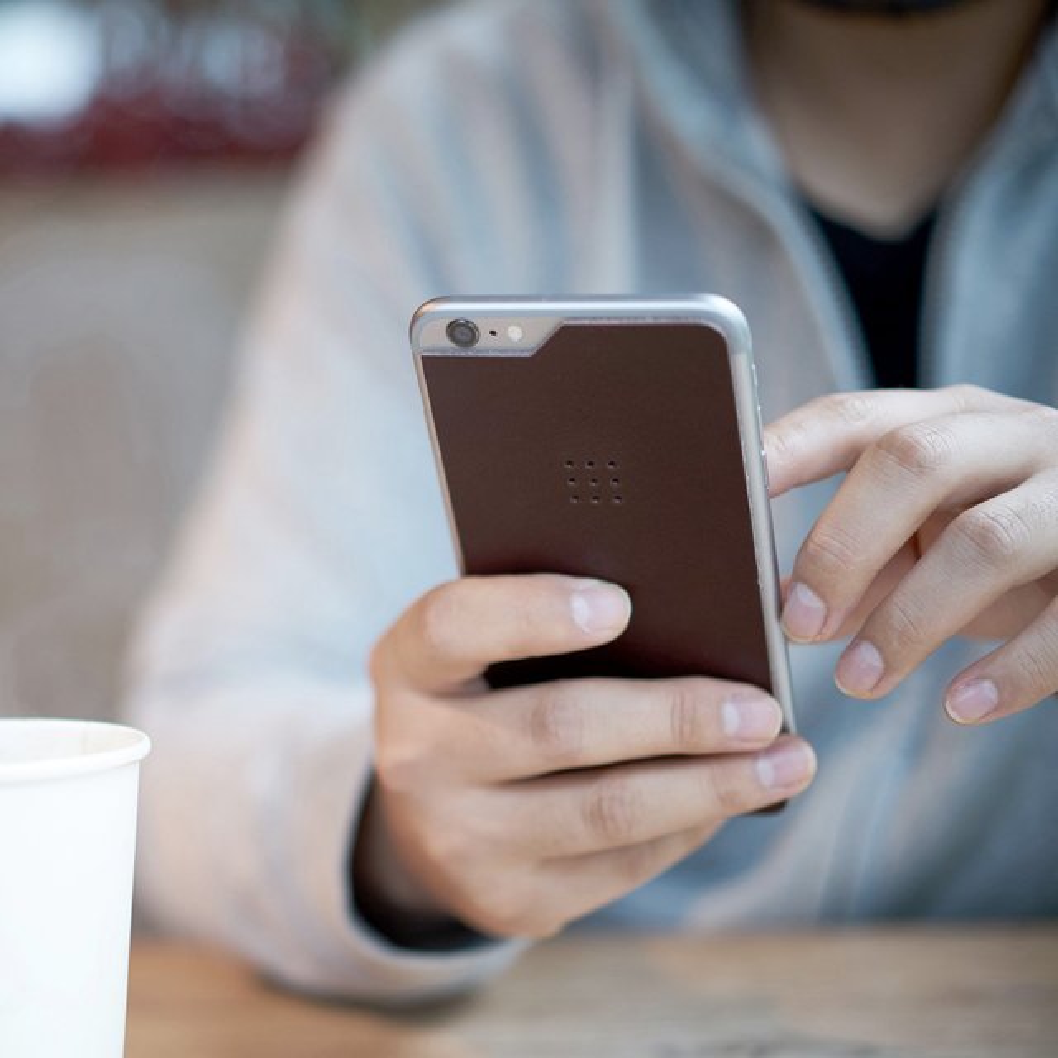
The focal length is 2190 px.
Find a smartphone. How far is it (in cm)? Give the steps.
Position in the image: (612, 473)
Opposite edges: (483, 298), (791, 728)
Span in the image = sqrt((791 - 483)**2 + (728 - 298)**2) = 529 px
Real span ~ 11.1 cm
Depth = focal length * real span / span in the image = 2190 * 11.1 / 529 = 46.0 cm
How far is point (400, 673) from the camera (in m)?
0.517
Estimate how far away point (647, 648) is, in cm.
49.0
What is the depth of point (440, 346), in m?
0.456
